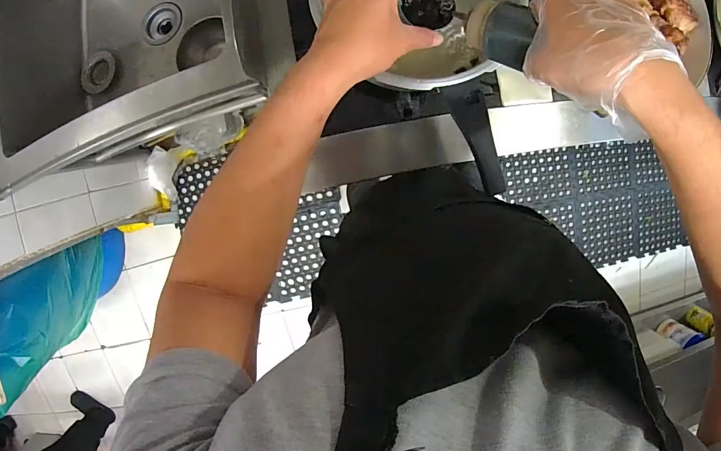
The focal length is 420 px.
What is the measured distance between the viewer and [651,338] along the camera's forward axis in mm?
1333

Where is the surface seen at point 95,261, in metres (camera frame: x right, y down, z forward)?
(-0.910, 0.096, 1.197)

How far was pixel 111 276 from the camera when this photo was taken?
4.539 ft

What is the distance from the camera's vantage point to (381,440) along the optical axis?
0.613 ft

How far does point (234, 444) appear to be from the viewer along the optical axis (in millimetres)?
192

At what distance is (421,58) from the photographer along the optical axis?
0.542m

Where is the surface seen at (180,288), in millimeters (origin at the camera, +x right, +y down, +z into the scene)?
(-154, 50, 326)

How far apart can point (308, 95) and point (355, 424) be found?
10.47 inches

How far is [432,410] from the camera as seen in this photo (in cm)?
20.7

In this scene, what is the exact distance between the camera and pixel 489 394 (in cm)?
22.5

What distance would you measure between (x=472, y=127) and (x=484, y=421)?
0.359 meters

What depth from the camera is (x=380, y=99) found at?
60.8cm

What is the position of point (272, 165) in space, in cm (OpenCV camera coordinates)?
(-7.6, -5.3, 35.1)

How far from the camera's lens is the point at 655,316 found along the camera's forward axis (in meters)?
1.447
